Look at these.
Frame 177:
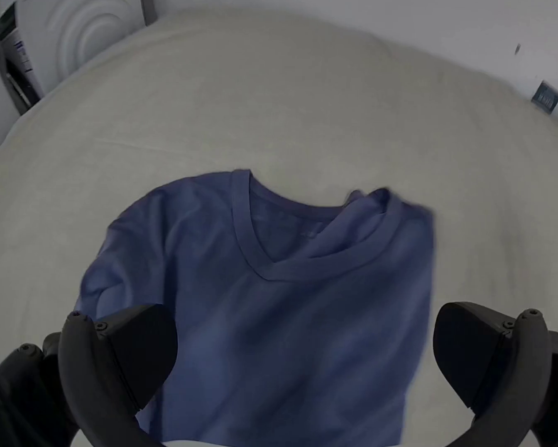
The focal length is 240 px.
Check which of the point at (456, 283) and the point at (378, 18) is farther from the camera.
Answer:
the point at (378, 18)
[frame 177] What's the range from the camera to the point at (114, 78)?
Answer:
36.2 cm
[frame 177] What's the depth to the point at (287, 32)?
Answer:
48.3 cm
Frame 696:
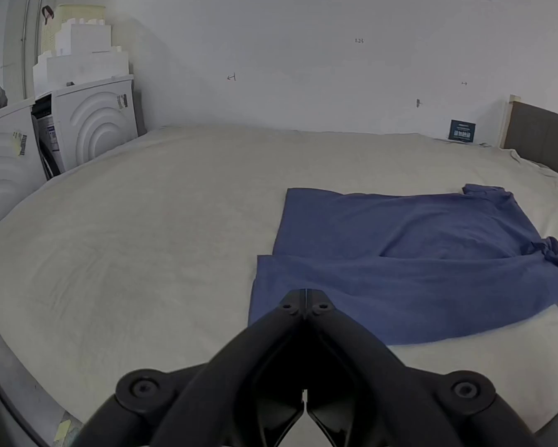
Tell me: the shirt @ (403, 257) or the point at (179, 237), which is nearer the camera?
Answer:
the shirt @ (403, 257)
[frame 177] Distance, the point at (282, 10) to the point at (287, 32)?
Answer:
31.5 cm
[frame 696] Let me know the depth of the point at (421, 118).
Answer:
98.1 cm
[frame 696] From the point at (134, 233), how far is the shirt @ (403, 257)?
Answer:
48.0 cm
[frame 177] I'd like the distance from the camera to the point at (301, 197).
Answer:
24.5 cm
